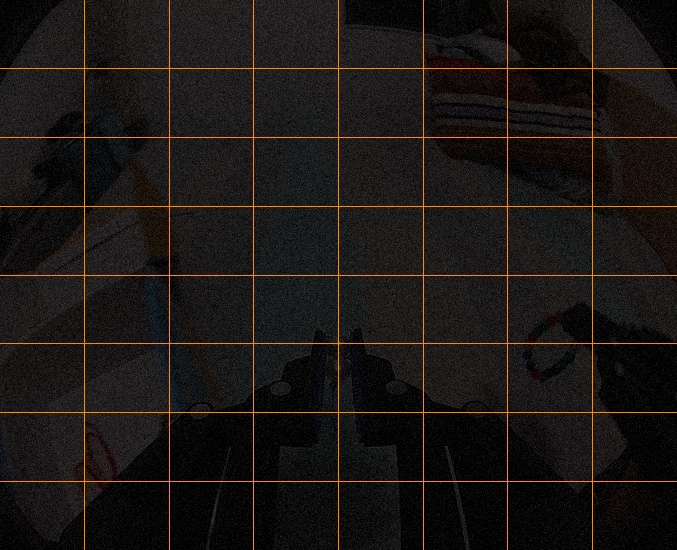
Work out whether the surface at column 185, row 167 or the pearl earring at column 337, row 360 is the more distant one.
the surface at column 185, row 167
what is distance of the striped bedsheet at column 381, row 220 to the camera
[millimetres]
about 458 mm
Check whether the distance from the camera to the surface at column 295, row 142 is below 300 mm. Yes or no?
no
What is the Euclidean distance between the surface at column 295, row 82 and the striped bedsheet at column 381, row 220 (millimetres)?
about 866 mm
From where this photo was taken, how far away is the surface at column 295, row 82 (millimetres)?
about 862 mm
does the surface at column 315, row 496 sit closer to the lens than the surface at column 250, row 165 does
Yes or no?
yes
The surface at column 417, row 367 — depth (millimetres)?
about 263 mm
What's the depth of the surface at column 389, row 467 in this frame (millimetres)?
about 194 mm
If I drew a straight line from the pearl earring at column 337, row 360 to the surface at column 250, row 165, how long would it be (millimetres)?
about 676 mm
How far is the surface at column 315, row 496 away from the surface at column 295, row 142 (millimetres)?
about 852 mm
